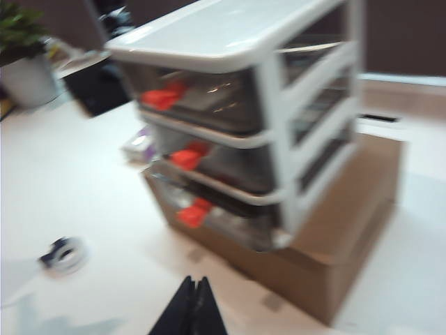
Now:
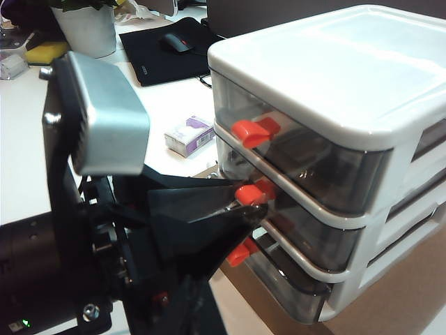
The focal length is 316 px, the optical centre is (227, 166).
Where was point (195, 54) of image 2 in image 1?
hidden
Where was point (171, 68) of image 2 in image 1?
[116, 93]
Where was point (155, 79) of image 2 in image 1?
[104, 106]
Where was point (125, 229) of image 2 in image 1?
moved
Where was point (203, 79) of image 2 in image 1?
hidden
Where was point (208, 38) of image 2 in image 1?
hidden
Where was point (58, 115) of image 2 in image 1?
out of view
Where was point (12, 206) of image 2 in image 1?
out of view
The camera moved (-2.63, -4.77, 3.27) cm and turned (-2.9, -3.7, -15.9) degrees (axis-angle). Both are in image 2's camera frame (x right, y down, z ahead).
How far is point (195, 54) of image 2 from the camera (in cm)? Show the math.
Match in image 1: hidden, so can't triangulate
Estimated depth ~ 83.3 cm
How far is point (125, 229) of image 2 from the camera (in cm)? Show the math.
Match in image 1: it moved, so can't triangulate
Estimated depth ~ 16.2 cm
